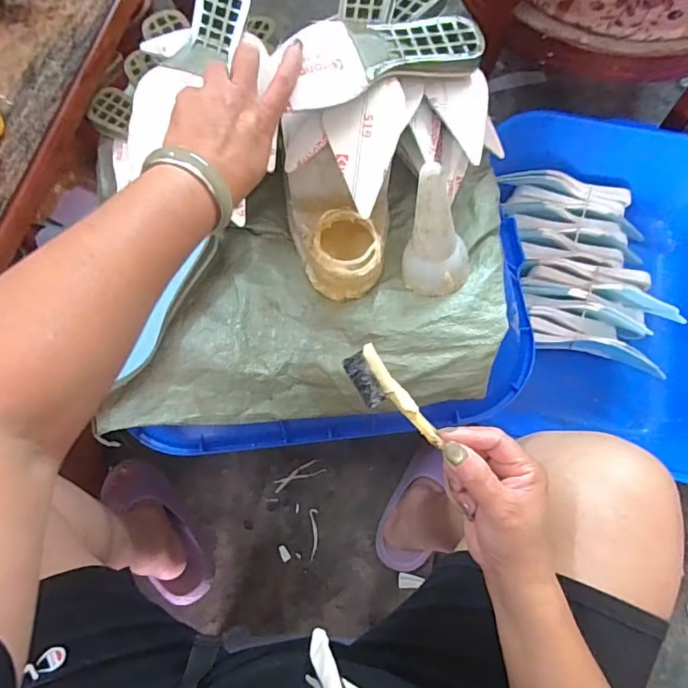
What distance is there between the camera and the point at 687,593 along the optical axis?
837mm

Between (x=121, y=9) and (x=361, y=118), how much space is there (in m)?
0.38

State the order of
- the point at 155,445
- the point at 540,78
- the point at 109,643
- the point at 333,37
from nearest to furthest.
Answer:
the point at 109,643
the point at 333,37
the point at 155,445
the point at 540,78

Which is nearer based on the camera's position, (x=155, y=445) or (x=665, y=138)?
(x=155, y=445)

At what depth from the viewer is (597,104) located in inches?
44.52

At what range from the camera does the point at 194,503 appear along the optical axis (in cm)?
85.5

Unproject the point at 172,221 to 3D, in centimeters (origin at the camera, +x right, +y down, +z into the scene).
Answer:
(-11.3, -7.9, 32.9)

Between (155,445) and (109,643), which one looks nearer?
(109,643)

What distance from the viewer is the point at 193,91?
39.1 centimetres

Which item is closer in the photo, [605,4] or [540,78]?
[605,4]

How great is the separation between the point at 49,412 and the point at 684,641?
1.03m

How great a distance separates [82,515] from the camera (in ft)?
1.60

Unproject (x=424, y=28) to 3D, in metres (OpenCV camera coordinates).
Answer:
(0.073, -0.289, 0.478)

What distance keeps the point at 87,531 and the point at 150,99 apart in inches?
16.56

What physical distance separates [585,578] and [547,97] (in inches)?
42.69

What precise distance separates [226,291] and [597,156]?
0.80 metres

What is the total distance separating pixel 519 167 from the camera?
0.99 metres

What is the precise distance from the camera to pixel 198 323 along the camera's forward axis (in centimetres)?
53.8

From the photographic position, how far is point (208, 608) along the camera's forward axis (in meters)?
0.80

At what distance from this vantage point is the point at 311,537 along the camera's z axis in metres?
0.85

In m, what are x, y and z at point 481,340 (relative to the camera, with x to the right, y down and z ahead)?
(0.145, -0.003, 0.529)

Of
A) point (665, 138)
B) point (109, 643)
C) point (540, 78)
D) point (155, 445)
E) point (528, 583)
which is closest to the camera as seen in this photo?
point (528, 583)

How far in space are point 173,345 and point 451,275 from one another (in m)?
0.30
